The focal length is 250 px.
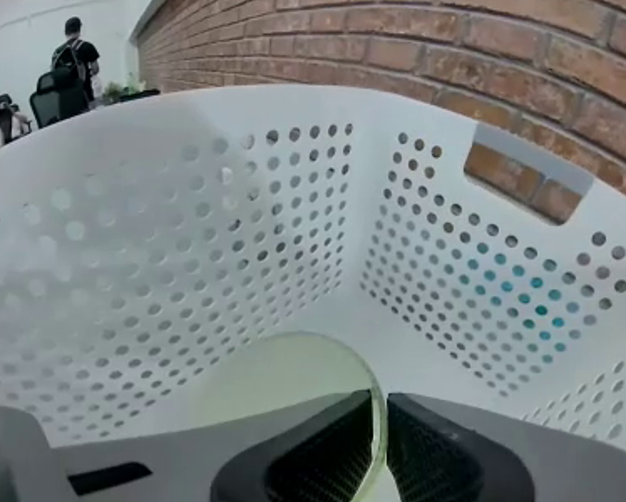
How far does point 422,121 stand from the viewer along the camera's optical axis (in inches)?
5.97

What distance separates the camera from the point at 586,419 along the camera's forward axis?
6.7cm

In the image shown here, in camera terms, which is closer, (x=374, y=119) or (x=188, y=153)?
(x=188, y=153)

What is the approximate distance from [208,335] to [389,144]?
0.195m

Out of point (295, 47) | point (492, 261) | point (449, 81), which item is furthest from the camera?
point (295, 47)

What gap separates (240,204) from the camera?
0.152 m

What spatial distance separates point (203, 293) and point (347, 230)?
0.129 meters

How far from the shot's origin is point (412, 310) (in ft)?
0.710

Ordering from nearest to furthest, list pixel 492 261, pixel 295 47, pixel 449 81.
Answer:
1. pixel 492 261
2. pixel 449 81
3. pixel 295 47

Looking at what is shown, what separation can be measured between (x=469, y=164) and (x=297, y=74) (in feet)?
1.505

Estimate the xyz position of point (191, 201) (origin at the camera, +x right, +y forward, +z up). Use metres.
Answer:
(-0.064, 0.133, 0.026)

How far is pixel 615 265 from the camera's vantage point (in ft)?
0.244

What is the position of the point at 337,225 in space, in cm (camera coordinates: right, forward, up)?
(2.0, 21.6, 2.2)

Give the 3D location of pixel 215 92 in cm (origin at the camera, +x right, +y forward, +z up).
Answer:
(-4.9, 11.2, 7.4)

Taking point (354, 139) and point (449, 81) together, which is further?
point (449, 81)

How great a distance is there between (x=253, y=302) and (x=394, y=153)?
0.157 metres

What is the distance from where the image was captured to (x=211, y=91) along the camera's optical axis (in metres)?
0.111

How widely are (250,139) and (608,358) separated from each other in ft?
0.786

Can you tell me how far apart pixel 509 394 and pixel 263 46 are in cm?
88.4

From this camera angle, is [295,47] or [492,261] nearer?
[492,261]

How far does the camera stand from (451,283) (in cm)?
17.3

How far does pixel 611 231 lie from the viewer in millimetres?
74

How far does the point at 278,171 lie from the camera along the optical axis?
15.6 cm
